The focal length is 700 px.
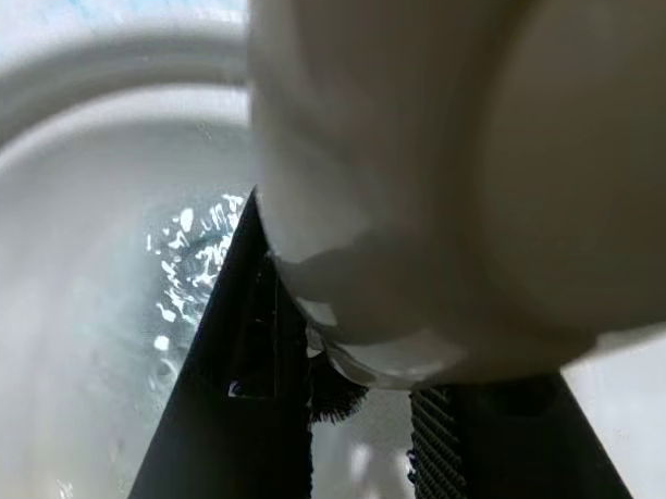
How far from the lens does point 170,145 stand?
12.92 inches

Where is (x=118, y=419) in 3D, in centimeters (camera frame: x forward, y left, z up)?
(39.0, 12.0, -9.4)

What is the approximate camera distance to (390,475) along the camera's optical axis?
0.351 m

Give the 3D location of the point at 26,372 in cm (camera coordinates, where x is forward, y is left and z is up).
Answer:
(35.2, 15.6, -6.2)

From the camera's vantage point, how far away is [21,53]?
0.767 ft

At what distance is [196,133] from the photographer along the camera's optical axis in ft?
1.052

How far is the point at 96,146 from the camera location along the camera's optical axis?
0.312m

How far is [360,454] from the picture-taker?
0.363m

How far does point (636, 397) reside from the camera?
0.838 ft

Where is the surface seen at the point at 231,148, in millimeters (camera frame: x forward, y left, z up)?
(330, 48, 48)

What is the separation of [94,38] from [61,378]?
0.657 ft

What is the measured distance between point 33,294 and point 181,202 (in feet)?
0.292

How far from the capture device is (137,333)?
0.402 meters

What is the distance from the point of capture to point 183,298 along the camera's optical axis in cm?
42.2
